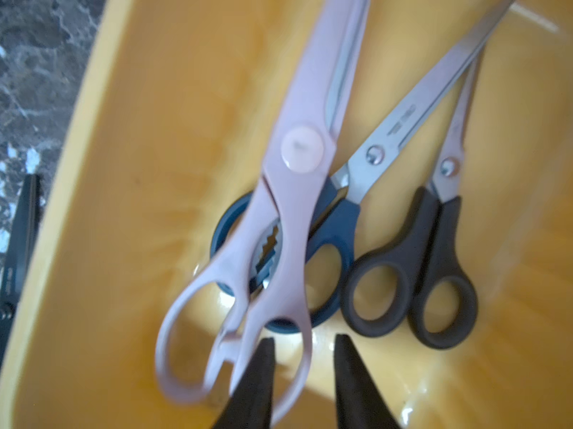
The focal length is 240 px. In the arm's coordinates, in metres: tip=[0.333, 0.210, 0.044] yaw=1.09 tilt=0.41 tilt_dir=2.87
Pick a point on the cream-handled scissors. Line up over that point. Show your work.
Cream-handled scissors: at (301, 149)
Spot straight below the gripper: (301, 350)
Offset right in the picture ≈ -0.002 m
Offset up in the picture ≈ 0.075 m
Picture right, in the arm's axes = (cos(yaw), sin(yaw)) = (cos(1.09), sin(1.09)) = (0.462, 0.887)
Picture up, in the arm's axes = (-sin(yaw), cos(yaw)) = (-0.887, 0.462)
Move = offset right * picture right + offset up * picture up = -0.002 * (0.462, 0.887) + 0.075 * (-0.887, 0.462) = (-0.067, 0.033) m
Goal = tip + move = (0.333, 0.210) + (-0.067, 0.033) = (0.266, 0.243) m
Length of the move = sqrt((-0.067)^2 + 0.033^2) = 0.075 m
Lined up before the move (within 0.02 m)? 0.075 >= 0.02, so no
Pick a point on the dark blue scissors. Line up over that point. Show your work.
Dark blue scissors: at (332, 230)
Spot straight below the gripper: (301, 350)
Offset right in the picture ≈ 0.011 m
Offset up in the picture ≈ 0.043 m
Picture right, in the arm's axes = (cos(yaw), sin(yaw)) = (cos(1.09), sin(1.09)) = (0.462, 0.887)
Picture up, in the arm's axes = (-sin(yaw), cos(yaw)) = (-0.887, 0.462)
Move = offset right * picture right + offset up * picture up = 0.011 * (0.462, 0.887) + 0.043 * (-0.887, 0.462) = (-0.033, 0.030) m
Goal = tip + move = (0.333, 0.210) + (-0.033, 0.030) = (0.300, 0.240) m
Length of the move = sqrt((-0.033)^2 + 0.030^2) = 0.045 m
Lined up before the move (within 0.02 m)? 0.045 >= 0.02, so no
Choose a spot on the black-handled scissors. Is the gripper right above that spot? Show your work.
Black-handled scissors: at (14, 271)
Spot straight below the gripper: (301, 350)
Offset right in the picture ≈ -0.172 m
Offset up in the picture ≈ 0.015 m
Picture right, in the arm's axes = (cos(yaw), sin(yaw)) = (cos(1.09), sin(1.09)) = (0.462, 0.887)
Picture up, in the arm's axes = (-sin(yaw), cos(yaw)) = (-0.887, 0.462)
Move = offset right * picture right + offset up * picture up = -0.172 * (0.462, 0.887) + 0.015 * (-0.887, 0.462) = (-0.093, -0.146) m
Goal = tip + move = (0.333, 0.210) + (-0.093, -0.146) = (0.240, 0.064) m
Length of the move = sqrt((-0.093)^2 + (-0.146)^2) = 0.173 m
Lined up (within 0.02 m)? 0.173 >= 0.02, so no
